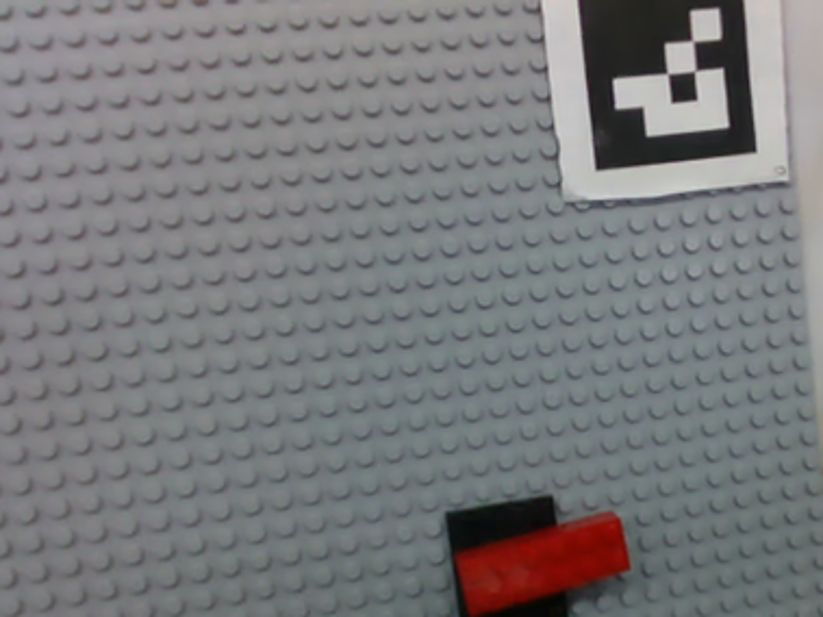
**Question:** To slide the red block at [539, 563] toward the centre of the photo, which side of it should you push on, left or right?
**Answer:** right

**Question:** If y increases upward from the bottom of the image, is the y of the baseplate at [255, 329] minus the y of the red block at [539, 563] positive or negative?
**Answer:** positive

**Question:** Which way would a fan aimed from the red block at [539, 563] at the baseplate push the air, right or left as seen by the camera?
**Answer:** left

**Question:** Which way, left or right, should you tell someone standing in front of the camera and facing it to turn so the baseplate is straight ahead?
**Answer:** right

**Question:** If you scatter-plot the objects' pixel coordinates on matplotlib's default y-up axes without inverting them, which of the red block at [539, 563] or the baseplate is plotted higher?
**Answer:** the red block

